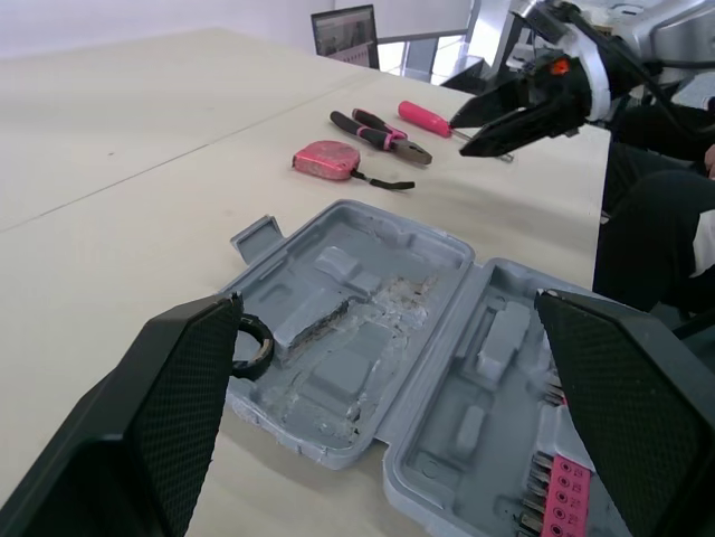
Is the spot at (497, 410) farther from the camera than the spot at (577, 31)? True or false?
false
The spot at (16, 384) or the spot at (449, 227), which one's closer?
spot at (16, 384)
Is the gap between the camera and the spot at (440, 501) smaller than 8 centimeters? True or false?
false
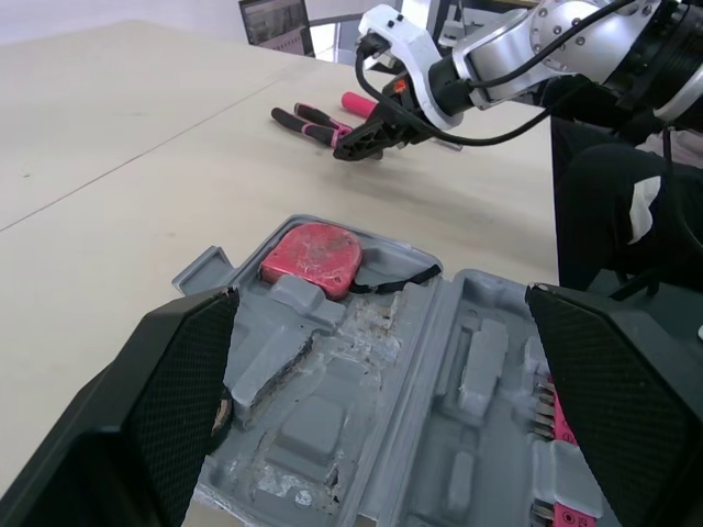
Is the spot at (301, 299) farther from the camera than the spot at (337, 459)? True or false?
true
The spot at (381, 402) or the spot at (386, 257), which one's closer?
spot at (381, 402)
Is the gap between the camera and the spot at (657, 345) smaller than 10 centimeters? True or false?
true
